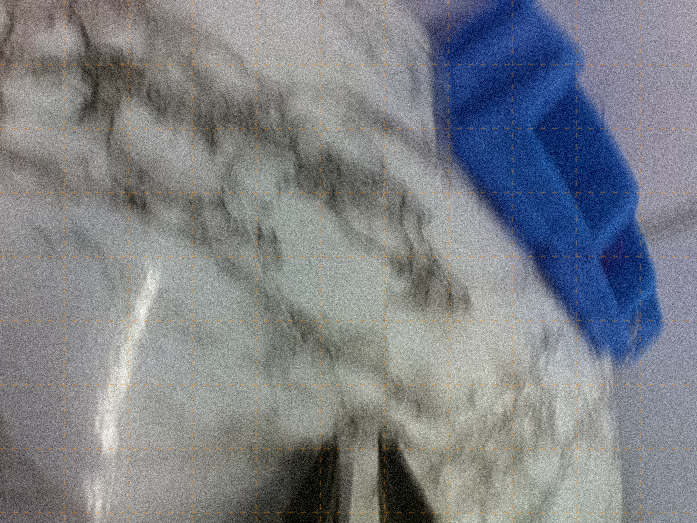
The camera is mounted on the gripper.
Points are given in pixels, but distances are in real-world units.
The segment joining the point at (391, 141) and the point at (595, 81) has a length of 40.4 cm.
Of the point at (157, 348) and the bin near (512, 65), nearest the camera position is the point at (157, 348).
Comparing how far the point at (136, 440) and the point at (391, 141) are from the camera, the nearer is the point at (136, 440).
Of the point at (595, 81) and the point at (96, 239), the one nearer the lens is the point at (96, 239).
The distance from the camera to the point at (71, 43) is 7.5 cm.
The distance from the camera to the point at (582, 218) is 27.7 cm.
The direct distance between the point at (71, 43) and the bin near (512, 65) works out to 25.4 cm.
